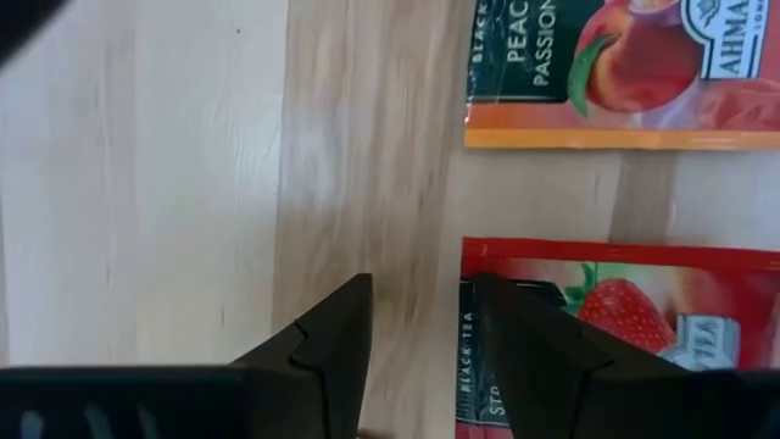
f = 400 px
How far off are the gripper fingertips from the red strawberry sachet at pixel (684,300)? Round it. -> 6 centimeters.
